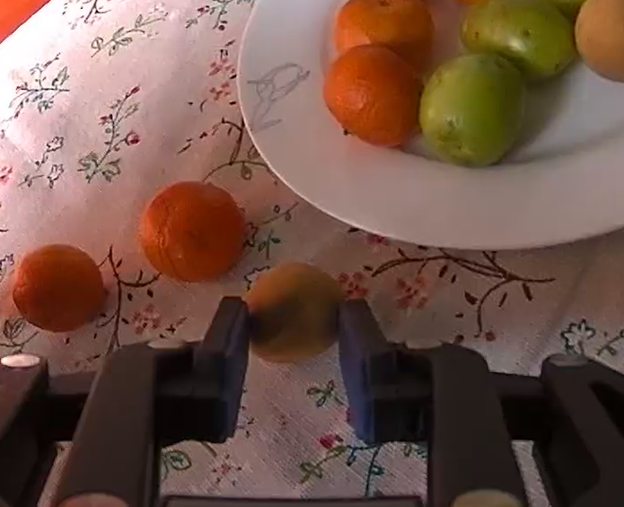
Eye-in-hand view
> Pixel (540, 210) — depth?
Roughly 16.5 cm from the viewpoint.
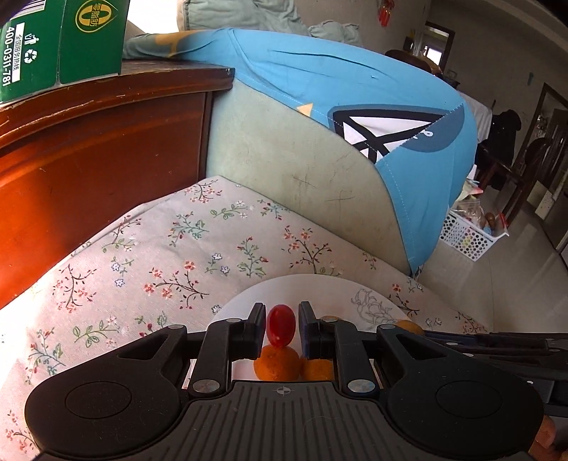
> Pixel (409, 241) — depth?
Roughly 26.9 cm from the viewpoint.
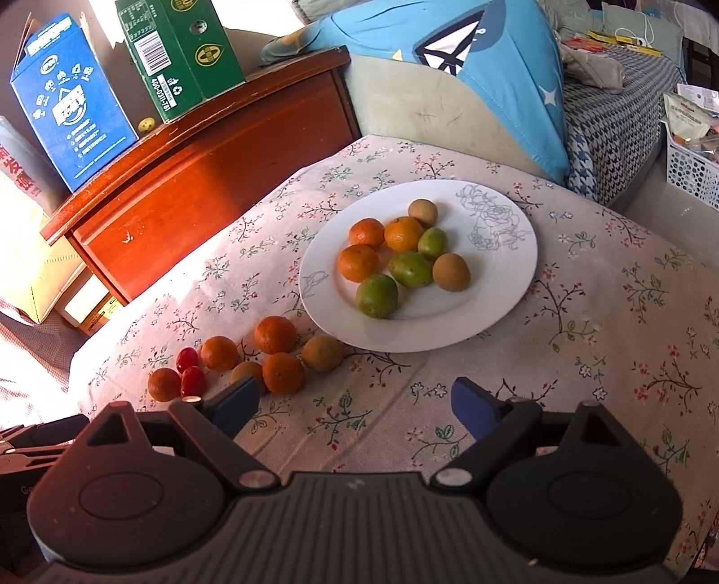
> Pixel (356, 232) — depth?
Roughly 28.6 cm from the viewpoint.
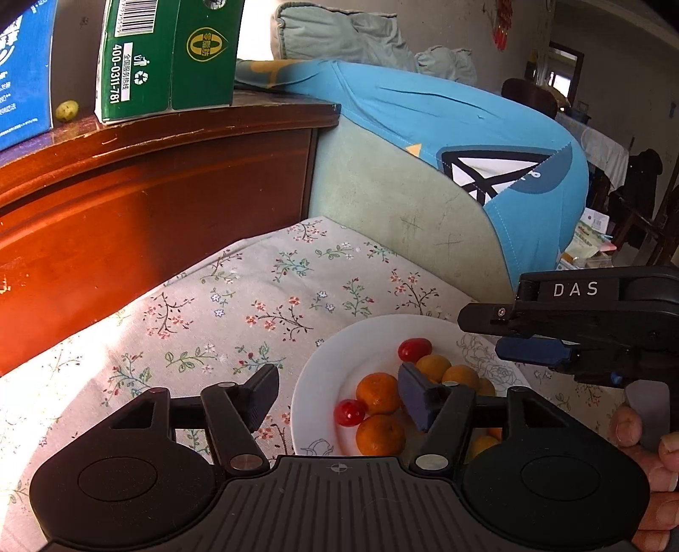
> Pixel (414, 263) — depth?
Roughly 37.0 cm from the viewpoint.
